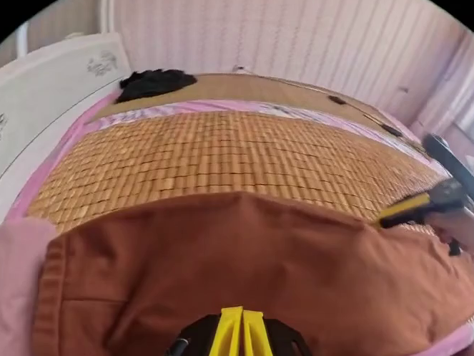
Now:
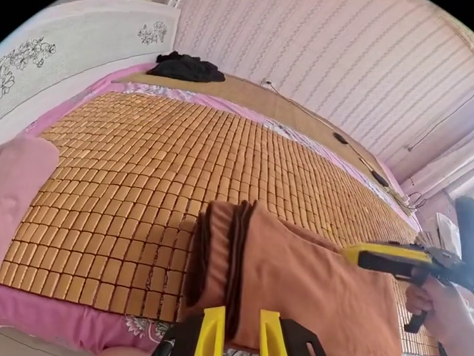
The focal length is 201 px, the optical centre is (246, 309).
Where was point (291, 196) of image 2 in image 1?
[322, 183]
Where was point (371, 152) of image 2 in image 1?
[369, 104]
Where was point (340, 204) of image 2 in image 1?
[371, 174]
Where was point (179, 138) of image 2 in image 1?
[180, 157]
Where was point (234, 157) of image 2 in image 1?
[247, 158]
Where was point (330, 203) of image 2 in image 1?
[362, 176]
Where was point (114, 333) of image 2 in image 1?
out of view
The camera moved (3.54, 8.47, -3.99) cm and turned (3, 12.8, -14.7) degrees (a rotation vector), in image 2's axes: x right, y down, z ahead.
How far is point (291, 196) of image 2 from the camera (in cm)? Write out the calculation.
Same point in image 1: (322, 183)
Lens distortion: too large to triangulate
Estimated depth ≈ 55.2 cm
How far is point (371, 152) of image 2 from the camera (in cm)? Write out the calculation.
Same point in image 1: (369, 104)
Lens distortion: too large to triangulate
Estimated depth ≈ 148.8 cm
